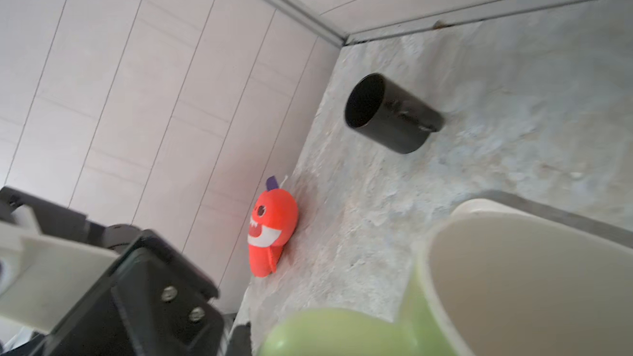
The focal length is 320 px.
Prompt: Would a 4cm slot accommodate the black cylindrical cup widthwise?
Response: No.

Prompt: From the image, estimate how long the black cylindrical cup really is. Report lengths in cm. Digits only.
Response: 12.8

